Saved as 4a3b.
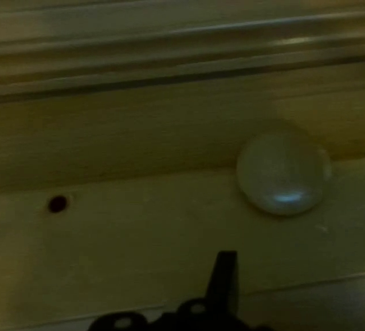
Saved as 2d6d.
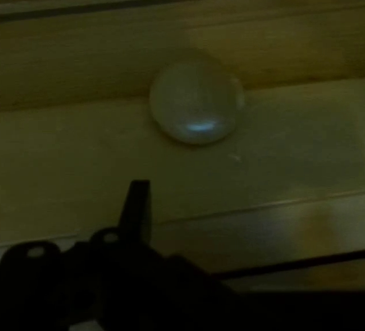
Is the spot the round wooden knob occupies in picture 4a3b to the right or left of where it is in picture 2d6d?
Right.
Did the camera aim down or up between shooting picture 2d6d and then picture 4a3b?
Up.
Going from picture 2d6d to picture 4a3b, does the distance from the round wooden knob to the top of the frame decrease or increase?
Increase.
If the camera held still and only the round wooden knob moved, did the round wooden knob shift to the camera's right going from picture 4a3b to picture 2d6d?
No.
